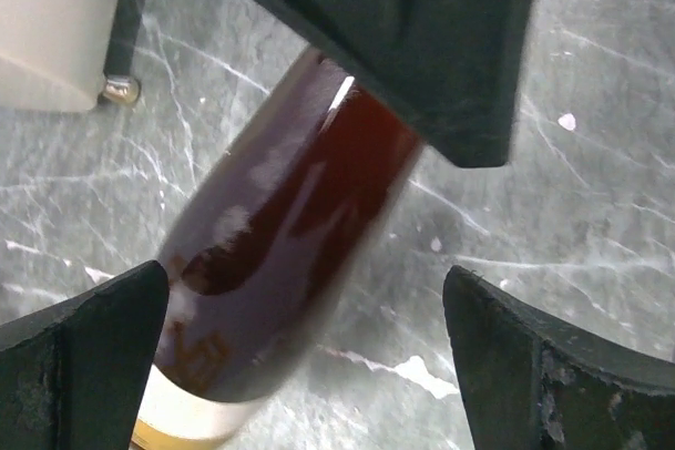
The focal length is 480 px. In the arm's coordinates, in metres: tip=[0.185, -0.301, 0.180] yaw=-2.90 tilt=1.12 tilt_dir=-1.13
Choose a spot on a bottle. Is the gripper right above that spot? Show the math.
Bottle: pixel (290, 204)
Going straight down, the gripper lands at: (303, 274)
Gap right in the image ≈ 0.006 m (measured in the arm's xy plane; from this camera angle, the point appears left of the landing spot)
Gap up in the image ≈ 0.017 m
Image right, in the arm's axes = (cos(yaw), sin(yaw)) = (cos(-2.90), sin(-2.90)) = (-0.971, -0.239)
Image up, in the arm's axes = (-sin(yaw), cos(yaw)) = (0.239, -0.971)
Move = gap right · image right + gap up · image up = 0.006 · (-0.971, -0.239) + 0.017 · (0.239, -0.971) = (-0.002, -0.018) m
Target = tip + move = (0.185, -0.301) + (-0.002, -0.018) = (0.183, -0.319) m
Distance to move = √((-0.002)² + (-0.018)²) = 0.018 m
Lined up (within 0.02 m)? 0.018 < 0.02, so yes
